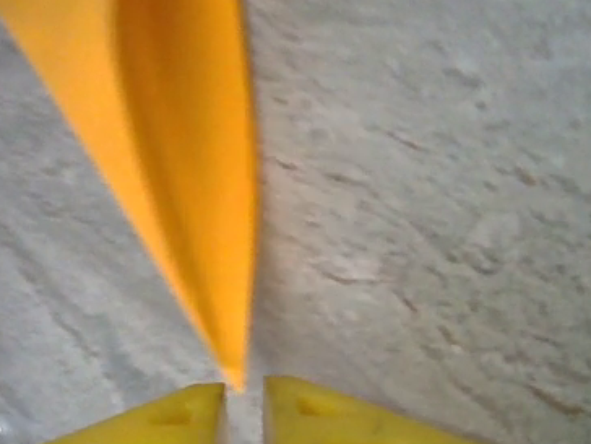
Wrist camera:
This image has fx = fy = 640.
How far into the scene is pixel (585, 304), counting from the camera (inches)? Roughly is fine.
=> 3
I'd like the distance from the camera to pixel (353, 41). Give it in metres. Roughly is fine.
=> 0.09
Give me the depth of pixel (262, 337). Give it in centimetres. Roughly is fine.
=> 12
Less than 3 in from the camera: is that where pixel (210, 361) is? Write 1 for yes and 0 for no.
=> 0
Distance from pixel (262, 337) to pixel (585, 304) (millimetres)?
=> 58
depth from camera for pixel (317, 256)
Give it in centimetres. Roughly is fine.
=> 11
